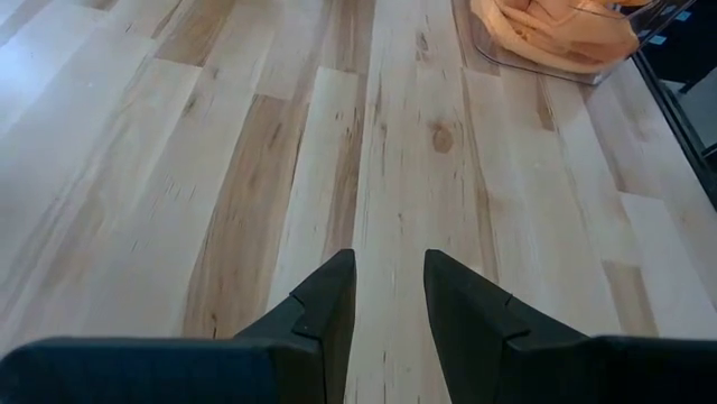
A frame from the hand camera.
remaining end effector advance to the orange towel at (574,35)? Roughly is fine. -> That'd be 28 cm.
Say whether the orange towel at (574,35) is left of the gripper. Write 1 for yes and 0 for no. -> 0
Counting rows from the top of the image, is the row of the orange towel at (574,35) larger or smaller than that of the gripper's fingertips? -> The row number is smaller for the orange towel at (574,35).
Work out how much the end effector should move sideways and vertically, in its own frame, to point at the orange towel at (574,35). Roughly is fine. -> Go 19 cm right and 9 cm up.
